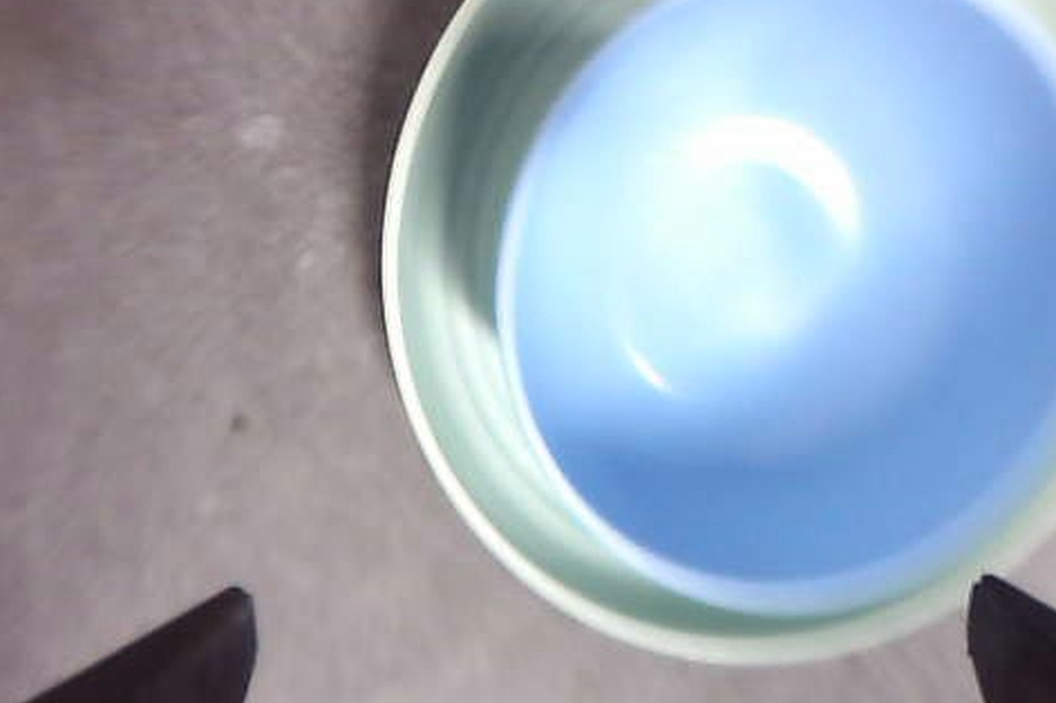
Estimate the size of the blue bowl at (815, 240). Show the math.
Physical span ≈ 13.8 cm
Opposite edges: (582, 518), (1042, 31)
Span in the image = sqrt((1042 - 582)^2 + (518 - 31)^2) = 670 px
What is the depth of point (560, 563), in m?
0.252
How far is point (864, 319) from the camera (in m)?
0.265
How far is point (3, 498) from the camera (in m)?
0.237
